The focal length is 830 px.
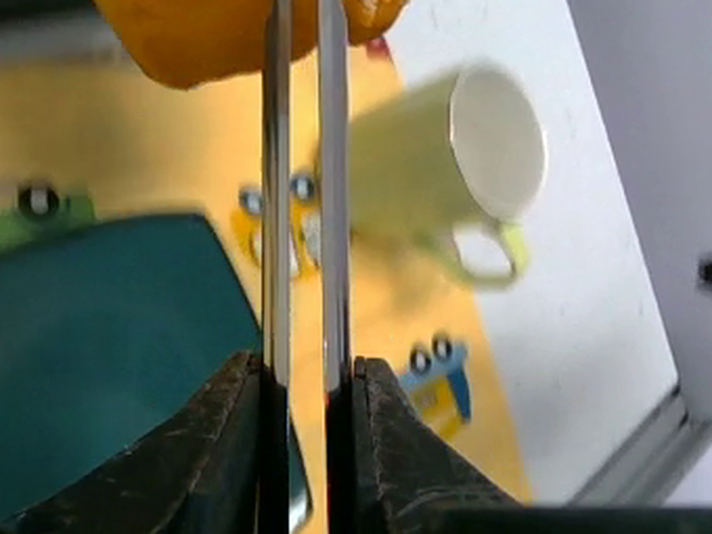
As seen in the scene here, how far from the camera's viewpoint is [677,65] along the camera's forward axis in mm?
721

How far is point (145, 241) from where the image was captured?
0.37 metres

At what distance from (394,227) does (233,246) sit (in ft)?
0.29

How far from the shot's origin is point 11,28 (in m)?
0.36

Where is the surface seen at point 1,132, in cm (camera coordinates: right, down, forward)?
(-15.4, -5.8, 35.3)

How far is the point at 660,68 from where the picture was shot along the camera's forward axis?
730 mm

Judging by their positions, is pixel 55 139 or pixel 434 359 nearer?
pixel 55 139

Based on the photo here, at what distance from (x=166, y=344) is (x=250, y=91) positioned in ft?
0.51

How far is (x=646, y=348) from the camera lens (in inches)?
28.67

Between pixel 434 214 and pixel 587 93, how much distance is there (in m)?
0.35

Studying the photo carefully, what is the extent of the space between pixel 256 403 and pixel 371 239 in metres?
0.38

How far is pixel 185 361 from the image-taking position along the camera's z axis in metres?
0.38

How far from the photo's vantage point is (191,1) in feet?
0.71

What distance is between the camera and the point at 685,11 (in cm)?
70.2

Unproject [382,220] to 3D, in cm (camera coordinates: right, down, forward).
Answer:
(1.4, -2.5, 45.3)

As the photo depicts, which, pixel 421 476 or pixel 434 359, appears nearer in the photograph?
pixel 421 476

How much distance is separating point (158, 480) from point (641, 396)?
2.261ft

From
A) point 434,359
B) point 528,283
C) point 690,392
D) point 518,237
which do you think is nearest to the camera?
point 518,237

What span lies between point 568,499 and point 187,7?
510 millimetres

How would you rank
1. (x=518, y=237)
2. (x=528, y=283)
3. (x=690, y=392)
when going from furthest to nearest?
(x=690, y=392)
(x=528, y=283)
(x=518, y=237)

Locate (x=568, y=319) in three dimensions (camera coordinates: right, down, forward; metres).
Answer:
(0.166, 0.041, 0.645)

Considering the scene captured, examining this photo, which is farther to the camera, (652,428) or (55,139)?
(652,428)

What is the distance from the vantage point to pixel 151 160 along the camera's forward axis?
0.40 meters
